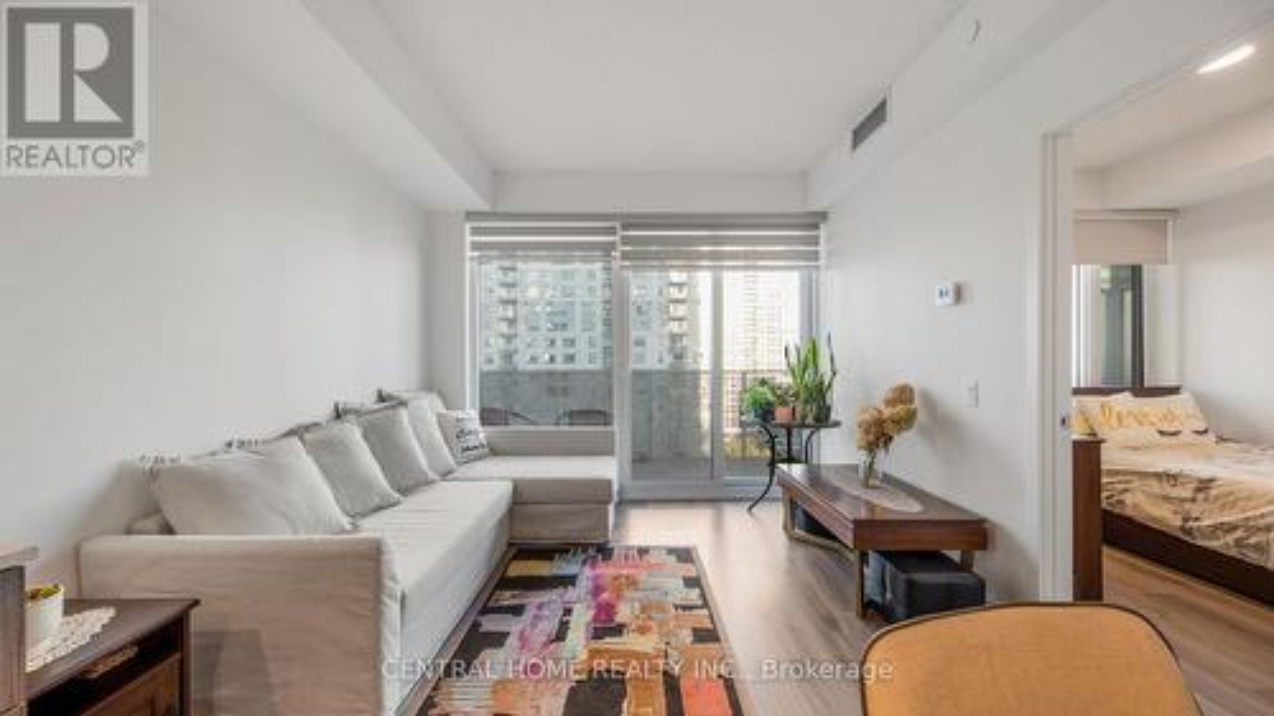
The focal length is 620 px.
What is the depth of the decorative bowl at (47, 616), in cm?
137.9
